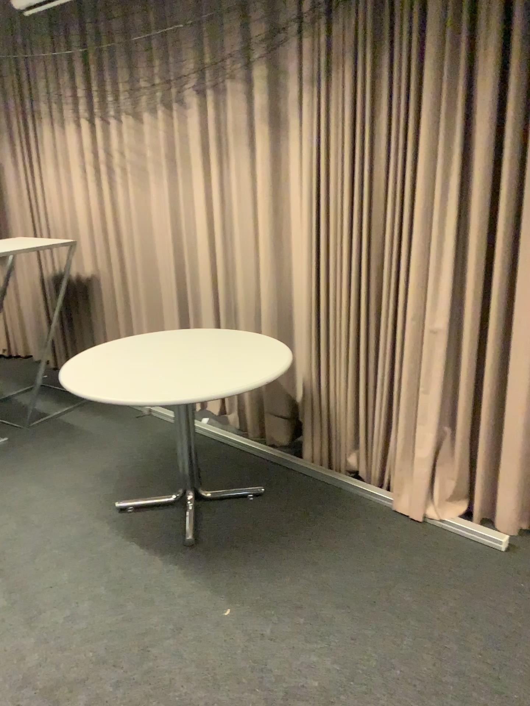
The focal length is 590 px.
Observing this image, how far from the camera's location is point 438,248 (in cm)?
233

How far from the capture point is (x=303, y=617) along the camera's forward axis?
2035 mm

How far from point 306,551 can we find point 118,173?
8.24 ft

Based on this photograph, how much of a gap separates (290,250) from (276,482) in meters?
1.15

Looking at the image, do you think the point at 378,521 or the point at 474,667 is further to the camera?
the point at 378,521

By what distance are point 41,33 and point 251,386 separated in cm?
302

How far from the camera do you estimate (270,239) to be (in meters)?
2.96

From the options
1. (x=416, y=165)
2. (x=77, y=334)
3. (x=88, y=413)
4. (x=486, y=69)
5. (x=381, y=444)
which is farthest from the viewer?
(x=77, y=334)

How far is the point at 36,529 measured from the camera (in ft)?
8.53

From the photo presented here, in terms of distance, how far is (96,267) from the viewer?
405cm

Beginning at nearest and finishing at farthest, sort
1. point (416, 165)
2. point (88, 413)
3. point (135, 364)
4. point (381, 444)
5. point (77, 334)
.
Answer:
point (416, 165) → point (135, 364) → point (381, 444) → point (88, 413) → point (77, 334)

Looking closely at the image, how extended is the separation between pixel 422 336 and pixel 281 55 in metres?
1.42

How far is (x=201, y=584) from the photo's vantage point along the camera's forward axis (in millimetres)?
2217

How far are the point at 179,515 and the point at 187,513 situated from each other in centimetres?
20

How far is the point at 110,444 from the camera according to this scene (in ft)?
11.1

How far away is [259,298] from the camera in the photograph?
10.1 ft

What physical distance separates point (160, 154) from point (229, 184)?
22.4 inches

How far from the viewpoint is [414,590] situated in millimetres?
2148

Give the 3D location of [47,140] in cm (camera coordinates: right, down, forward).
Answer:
(-151, -142, 408)

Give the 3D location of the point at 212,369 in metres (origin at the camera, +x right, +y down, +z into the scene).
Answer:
(-0.21, 0.10, 2.39)

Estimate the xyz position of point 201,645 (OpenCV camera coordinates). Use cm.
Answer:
(-21, 99, 193)

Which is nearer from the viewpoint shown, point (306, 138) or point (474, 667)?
point (474, 667)

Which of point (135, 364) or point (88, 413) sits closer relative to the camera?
point (135, 364)
